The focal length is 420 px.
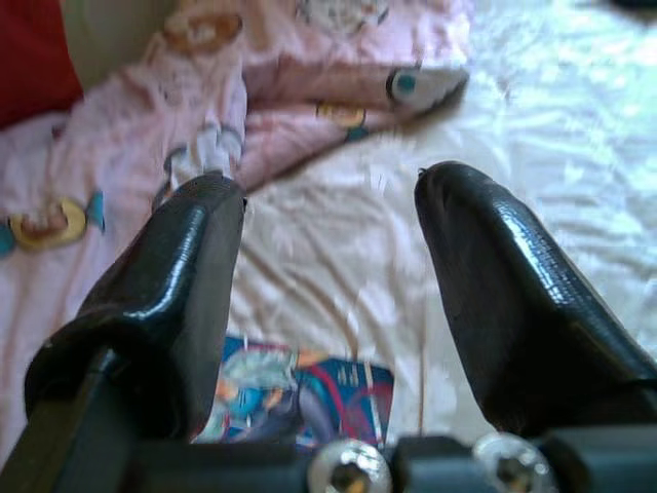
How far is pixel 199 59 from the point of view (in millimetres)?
748

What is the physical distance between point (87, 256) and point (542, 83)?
2.375 feet

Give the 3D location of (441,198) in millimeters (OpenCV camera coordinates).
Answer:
(24, -9, 85)

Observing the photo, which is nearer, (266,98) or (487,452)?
(487,452)

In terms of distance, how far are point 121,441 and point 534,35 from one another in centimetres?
95.8

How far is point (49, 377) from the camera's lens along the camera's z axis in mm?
59

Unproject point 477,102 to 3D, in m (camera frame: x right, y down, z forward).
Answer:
(0.247, -0.229, 0.654)

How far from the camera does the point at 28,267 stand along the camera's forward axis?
1.319 ft

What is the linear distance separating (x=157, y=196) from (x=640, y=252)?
0.549m

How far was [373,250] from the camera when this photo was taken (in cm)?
47.1

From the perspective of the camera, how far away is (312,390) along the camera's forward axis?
0.363 m

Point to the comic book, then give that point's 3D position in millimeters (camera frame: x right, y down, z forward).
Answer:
(298, 394), at (-24, 134, 362)

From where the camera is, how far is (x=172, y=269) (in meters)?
0.061

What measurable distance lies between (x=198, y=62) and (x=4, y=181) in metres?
0.406

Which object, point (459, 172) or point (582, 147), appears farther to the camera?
point (582, 147)

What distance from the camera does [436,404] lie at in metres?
0.358

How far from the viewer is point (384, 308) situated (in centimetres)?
42.2

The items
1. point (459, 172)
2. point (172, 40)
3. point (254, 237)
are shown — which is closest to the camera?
point (459, 172)
